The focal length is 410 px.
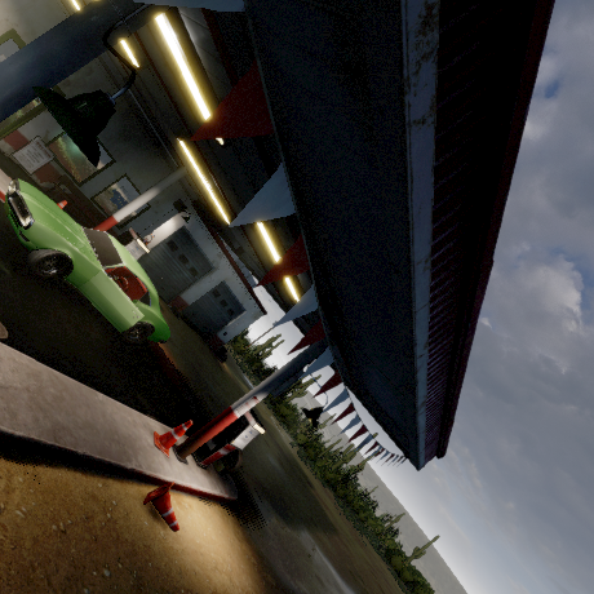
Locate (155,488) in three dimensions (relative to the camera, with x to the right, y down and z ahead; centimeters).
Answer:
(-231, 314, 646)

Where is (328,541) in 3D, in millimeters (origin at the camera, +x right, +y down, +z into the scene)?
(1378, 10751, 17514)

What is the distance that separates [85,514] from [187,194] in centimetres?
1433

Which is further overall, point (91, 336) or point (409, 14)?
point (91, 336)

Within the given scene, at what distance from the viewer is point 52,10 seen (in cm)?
1148

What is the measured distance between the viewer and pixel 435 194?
2636 millimetres

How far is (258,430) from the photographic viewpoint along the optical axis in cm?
873

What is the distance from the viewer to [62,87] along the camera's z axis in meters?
12.6

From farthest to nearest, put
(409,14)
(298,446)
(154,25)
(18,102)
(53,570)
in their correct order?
(298,446)
(154,25)
(53,570)
(18,102)
(409,14)

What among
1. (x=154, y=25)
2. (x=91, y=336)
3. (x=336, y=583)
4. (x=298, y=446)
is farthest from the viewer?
(x=298, y=446)

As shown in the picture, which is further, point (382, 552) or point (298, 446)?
point (298, 446)

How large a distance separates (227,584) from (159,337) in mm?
6700

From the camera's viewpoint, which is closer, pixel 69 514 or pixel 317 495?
pixel 69 514

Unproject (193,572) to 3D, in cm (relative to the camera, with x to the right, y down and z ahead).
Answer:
(-149, 395, 561)

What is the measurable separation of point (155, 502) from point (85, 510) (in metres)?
1.46

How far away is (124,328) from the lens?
942 centimetres

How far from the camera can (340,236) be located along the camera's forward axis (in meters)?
4.91

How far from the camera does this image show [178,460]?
7.60m

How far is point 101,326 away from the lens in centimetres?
968

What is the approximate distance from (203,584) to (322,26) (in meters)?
6.68

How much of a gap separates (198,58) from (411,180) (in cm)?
413

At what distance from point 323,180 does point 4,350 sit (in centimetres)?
440

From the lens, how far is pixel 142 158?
15.3m
